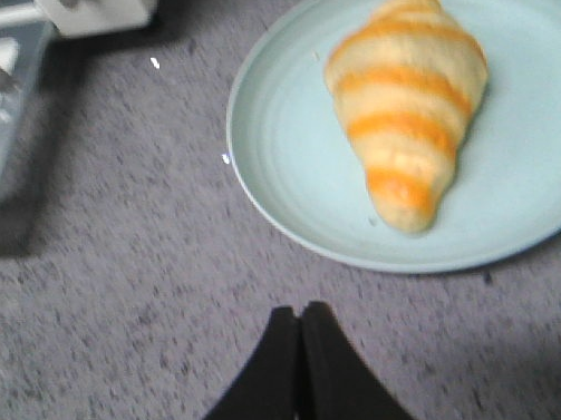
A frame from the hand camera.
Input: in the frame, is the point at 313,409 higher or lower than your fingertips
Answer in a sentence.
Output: In the frame, the point at 313,409 appears lower than the fingertips.
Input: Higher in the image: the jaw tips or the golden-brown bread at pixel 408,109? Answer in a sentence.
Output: In the image, the golden-brown bread at pixel 408,109 appears higher than the jaw tips.
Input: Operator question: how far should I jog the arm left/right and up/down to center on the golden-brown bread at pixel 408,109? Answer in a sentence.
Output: Adjust 5.0cm right and 1.9cm up.
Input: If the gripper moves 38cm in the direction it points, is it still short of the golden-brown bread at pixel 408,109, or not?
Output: no
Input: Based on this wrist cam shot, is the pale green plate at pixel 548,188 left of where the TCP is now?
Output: no
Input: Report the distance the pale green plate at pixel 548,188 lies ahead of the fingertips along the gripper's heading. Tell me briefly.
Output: Approx. 14.8cm.
